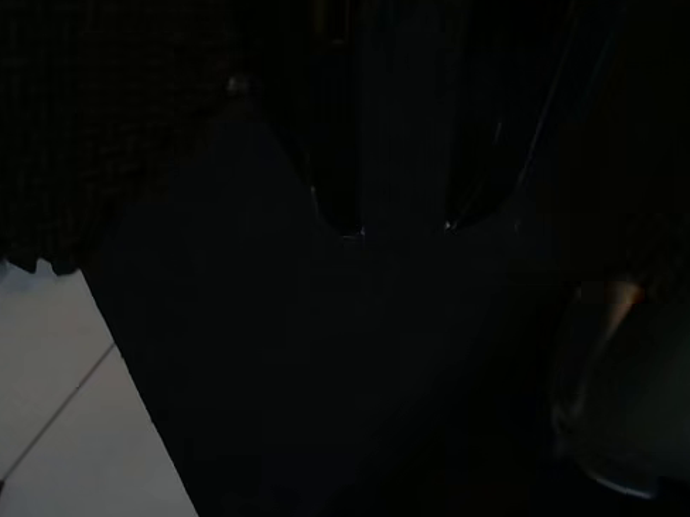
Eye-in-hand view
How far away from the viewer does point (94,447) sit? 59.6 cm
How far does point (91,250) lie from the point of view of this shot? 66.3 cm
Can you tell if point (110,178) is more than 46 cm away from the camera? Yep
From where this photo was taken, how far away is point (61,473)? 59.2 cm
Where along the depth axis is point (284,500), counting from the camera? 55.4 cm
